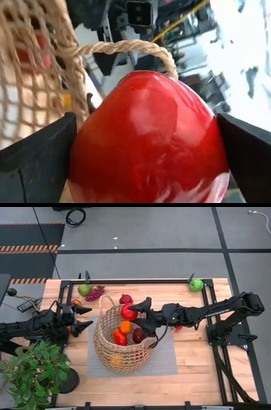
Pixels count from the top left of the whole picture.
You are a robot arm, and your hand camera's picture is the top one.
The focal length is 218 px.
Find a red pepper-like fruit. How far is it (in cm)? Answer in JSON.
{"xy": [150, 138], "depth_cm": 8.0}
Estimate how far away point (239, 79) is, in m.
3.986
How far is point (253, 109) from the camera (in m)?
3.898
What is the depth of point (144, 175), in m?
0.078
